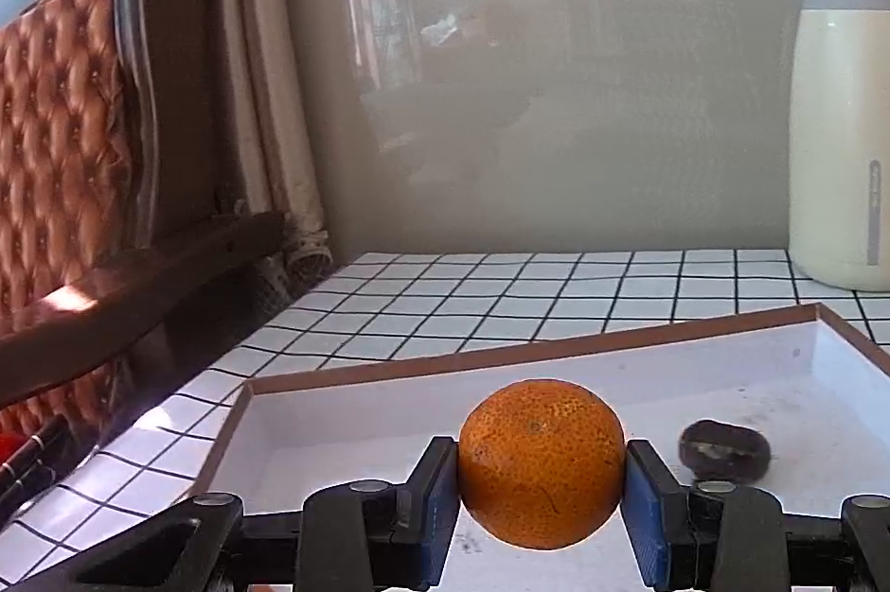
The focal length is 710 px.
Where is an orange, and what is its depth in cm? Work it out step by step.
Pixel: (540, 450)
Opposite edges: (536, 549), (546, 380)
Span in the image = sqrt((546 - 536)^2 + (549 - 380)^2) = 169 px
Actual span: about 3.5 cm
Distance = focal length * actual span / span in the image = 710 * 3.5 / 169 = 14.7 cm
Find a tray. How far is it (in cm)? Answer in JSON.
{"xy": [850, 425], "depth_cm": 34.9}
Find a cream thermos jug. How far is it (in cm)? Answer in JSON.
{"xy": [865, 78], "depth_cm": 46.1}
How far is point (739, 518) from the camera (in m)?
0.092
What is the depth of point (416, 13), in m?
0.669
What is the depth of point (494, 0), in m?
0.646
